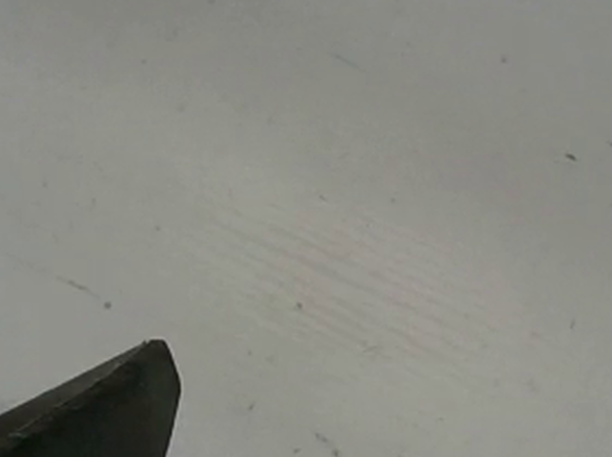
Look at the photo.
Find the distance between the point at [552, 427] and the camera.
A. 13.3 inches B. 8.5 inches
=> A
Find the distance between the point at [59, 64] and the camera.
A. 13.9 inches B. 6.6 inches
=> A
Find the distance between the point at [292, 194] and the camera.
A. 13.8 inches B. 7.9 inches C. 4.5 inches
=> A
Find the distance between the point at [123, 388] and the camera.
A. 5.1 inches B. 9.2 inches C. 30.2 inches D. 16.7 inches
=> A
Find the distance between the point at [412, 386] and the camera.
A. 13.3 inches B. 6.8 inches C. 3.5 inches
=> A
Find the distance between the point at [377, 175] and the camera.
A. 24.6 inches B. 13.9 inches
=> B
